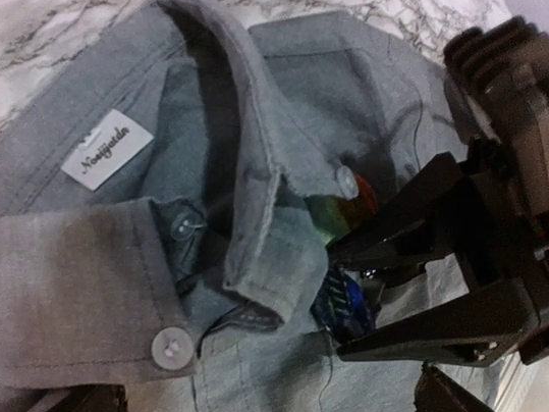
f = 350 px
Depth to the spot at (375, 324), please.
around 172mm
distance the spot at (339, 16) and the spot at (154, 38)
around 104mm
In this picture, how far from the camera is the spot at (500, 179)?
around 125mm
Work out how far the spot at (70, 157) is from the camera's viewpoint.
around 117mm
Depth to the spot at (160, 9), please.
around 136mm
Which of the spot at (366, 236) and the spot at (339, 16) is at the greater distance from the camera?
the spot at (339, 16)
